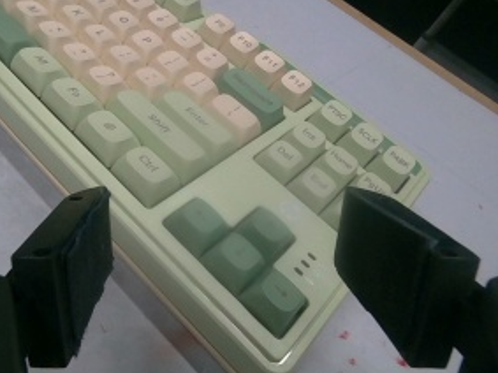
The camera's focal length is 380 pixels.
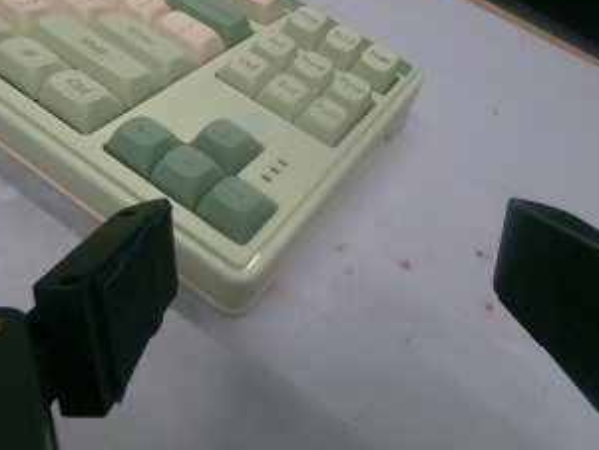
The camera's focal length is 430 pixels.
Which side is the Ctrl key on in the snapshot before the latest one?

left

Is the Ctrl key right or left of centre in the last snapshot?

left

